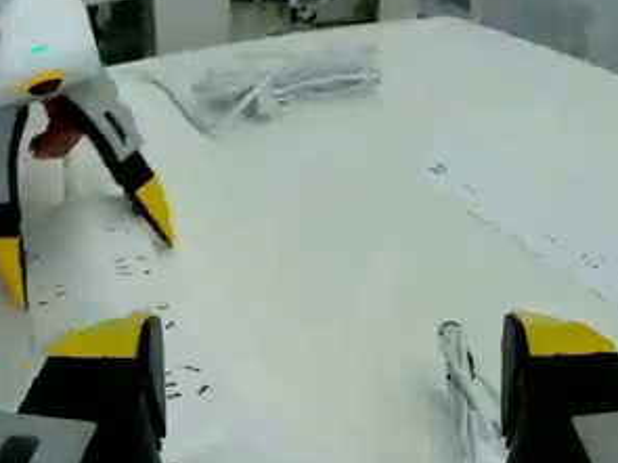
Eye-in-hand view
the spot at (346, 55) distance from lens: 20 inches
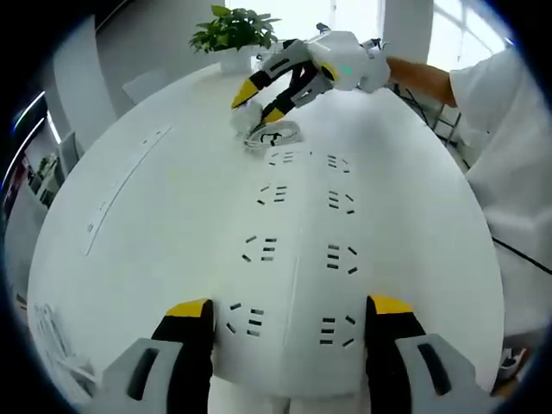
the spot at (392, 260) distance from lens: 5 inches
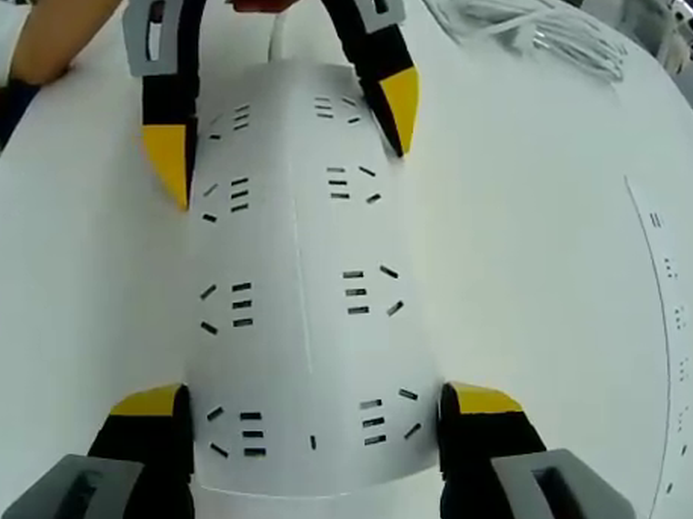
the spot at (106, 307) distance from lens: 5 inches
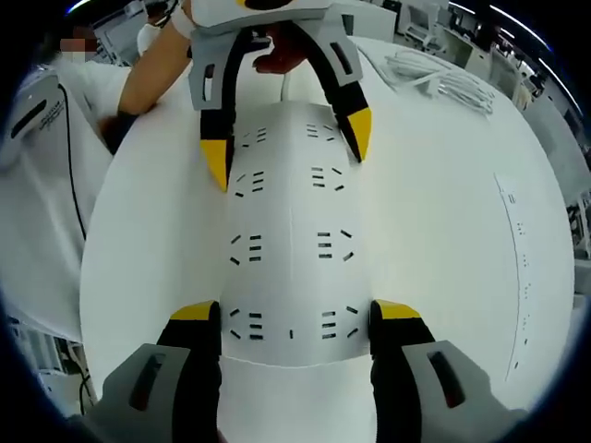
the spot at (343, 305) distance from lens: 4 inches
